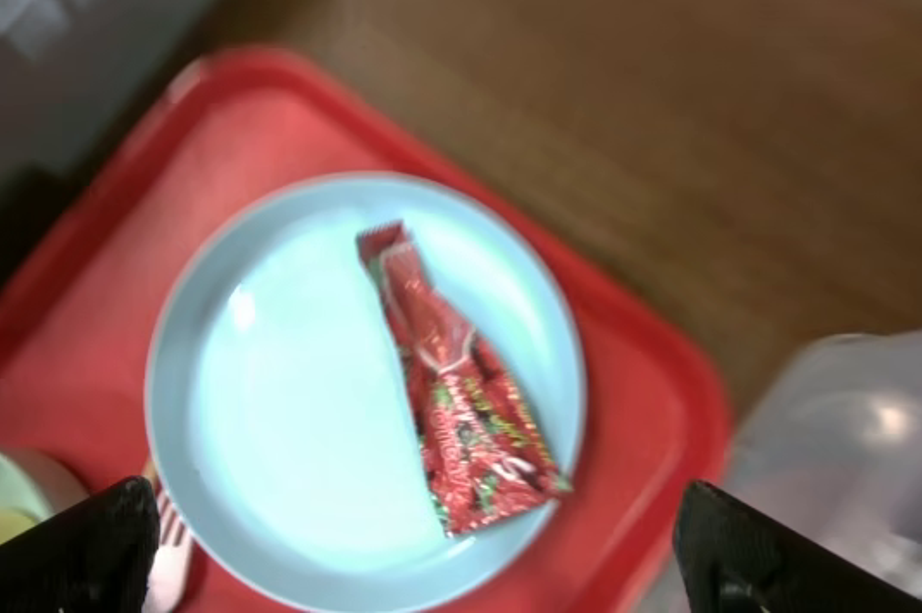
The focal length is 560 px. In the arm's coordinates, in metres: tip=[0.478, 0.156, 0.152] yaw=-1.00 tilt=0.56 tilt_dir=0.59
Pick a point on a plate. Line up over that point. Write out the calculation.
Plate: at (280, 424)
Spot straight below the gripper: (420, 430)
Offset right in the picture ≈ -0.062 m
Offset up in the picture ≈ 0.001 m
Picture right, in the arm's axes = (cos(yaw), sin(yaw)) = (cos(-1.00), sin(-1.00)) = (0.540, -0.841)
Picture up, in the arm's axes = (-sin(yaw), cos(yaw)) = (0.841, 0.540)
Move = offset right * picture right + offset up * picture up = -0.062 * (0.540, -0.841) + 0.001 * (0.841, 0.540) = (-0.033, 0.053) m
Target = tip + move = (0.478, 0.156) + (-0.033, 0.053) = (0.445, 0.209) m
Distance to move = sqrt((-0.033)^2 + 0.053^2) = 0.062 m
Lined up to begin with (within 0.02 m)? 0.062 >= 0.02, so no
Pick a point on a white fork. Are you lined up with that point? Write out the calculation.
White fork: at (176, 543)
Spot straight below the gripper: (420, 430)
Offset right in the picture ≈ -0.106 m
Offset up in the picture ≈ -0.051 m
Picture right, in the arm's axes = (cos(yaw), sin(yaw)) = (cos(-1.00), sin(-1.00)) = (0.540, -0.841)
Picture up, in the arm's axes = (-sin(yaw), cos(yaw)) = (0.841, 0.540)
Move = offset right * picture right + offset up * picture up = -0.106 * (0.540, -0.841) + (-0.051) * (0.841, 0.540) = (-0.100, 0.062) m
Target = tip + move = (0.478, 0.156) + (-0.100, 0.062) = (0.378, 0.218) m
Distance to move = sqrt((-0.100)^2 + 0.062^2) = 0.118 m
Lined up (within 0.02 m)? 0.118 >= 0.02, so no
